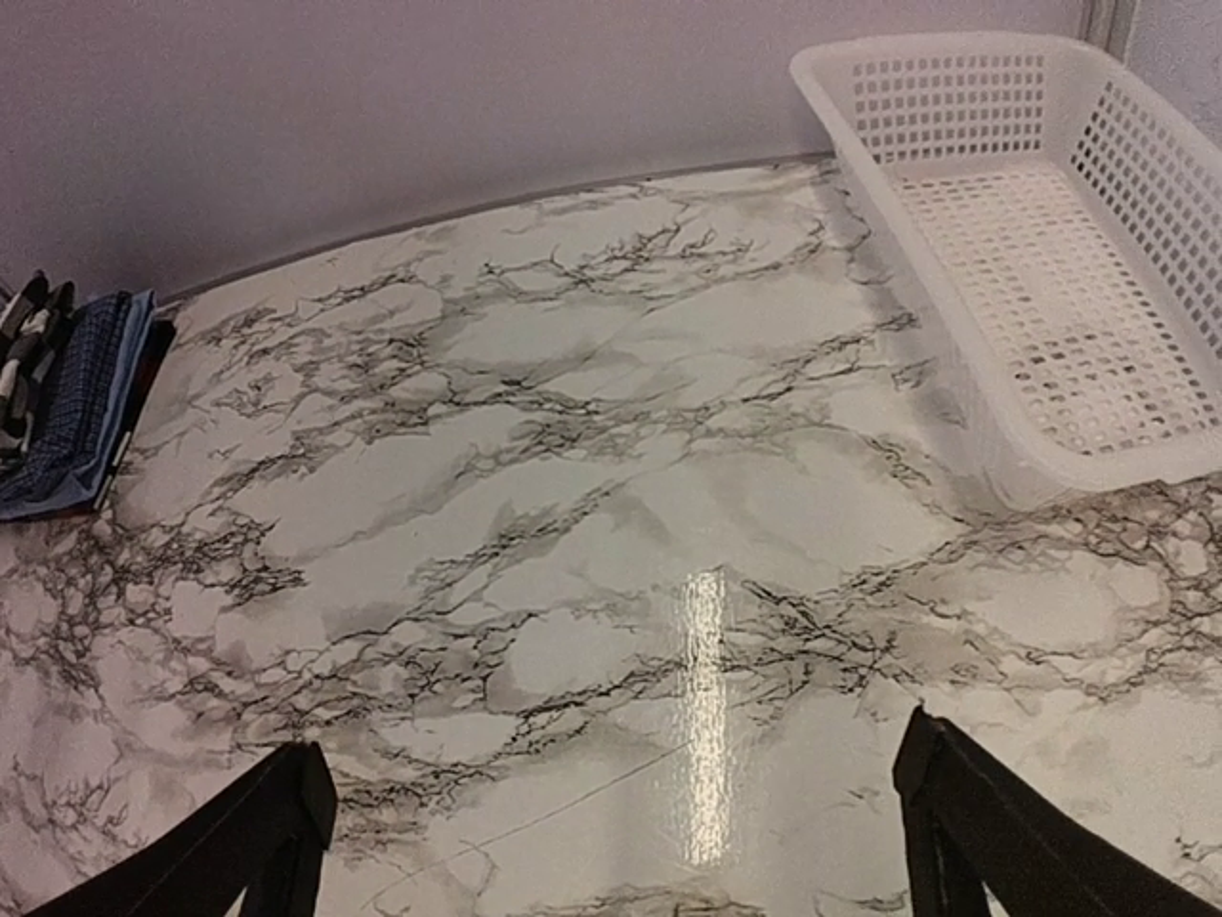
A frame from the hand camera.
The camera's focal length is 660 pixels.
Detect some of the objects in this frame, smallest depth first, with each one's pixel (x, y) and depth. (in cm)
white plastic basket: [1047, 218], 37.7 cm
dark blue folded cloth: [77, 392], 44.5 cm
dark blue folded cloth: [88, 470], 44.5 cm

